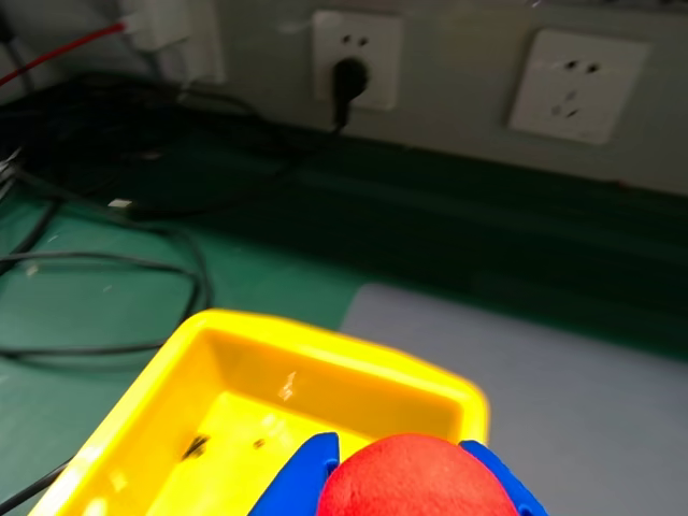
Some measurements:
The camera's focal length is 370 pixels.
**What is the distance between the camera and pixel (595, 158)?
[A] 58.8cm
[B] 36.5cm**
B

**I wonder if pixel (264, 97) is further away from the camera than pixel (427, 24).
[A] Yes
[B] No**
A

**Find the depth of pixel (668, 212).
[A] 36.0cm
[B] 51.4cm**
A

